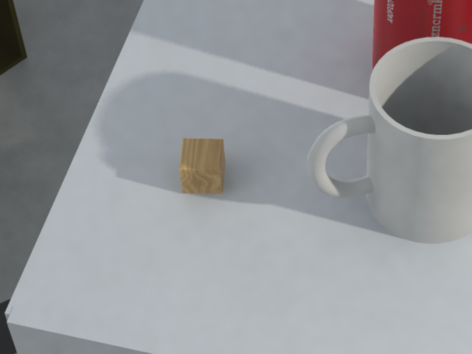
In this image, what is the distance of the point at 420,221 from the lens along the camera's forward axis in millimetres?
776

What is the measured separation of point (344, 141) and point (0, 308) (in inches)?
23.39

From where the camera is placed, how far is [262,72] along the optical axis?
880 mm

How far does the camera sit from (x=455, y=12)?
78.2 cm

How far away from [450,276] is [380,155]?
0.266ft

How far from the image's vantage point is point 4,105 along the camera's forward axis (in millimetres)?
2509

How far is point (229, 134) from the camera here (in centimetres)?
85.0

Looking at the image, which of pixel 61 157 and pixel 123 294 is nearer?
pixel 123 294

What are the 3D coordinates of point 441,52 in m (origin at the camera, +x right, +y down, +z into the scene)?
(0.113, -0.069, 0.769)

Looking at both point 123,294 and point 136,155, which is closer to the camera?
point 123,294

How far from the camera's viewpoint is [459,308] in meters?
0.764

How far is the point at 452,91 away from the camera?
31.11 inches

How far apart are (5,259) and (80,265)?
5.023 feet

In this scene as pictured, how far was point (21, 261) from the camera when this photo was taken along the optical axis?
229.3 cm

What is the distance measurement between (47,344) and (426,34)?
0.912 feet

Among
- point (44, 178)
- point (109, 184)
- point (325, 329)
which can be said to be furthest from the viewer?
point (44, 178)

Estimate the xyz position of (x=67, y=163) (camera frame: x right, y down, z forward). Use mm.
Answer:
(-292, -24, 2417)
